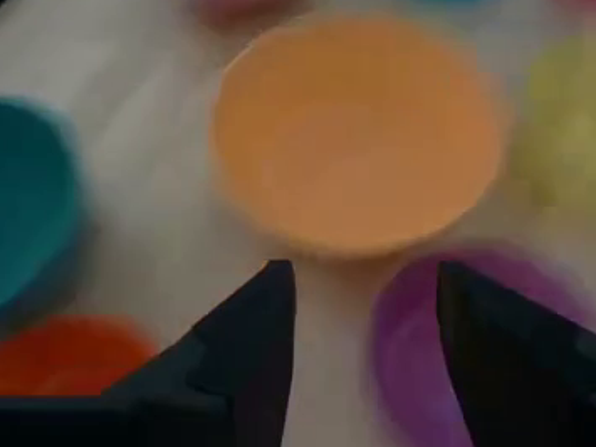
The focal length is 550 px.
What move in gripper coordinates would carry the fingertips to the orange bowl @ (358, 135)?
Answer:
1.6 cm right / 3.8 cm down / 27.5 cm forward
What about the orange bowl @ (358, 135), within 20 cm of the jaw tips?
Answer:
no
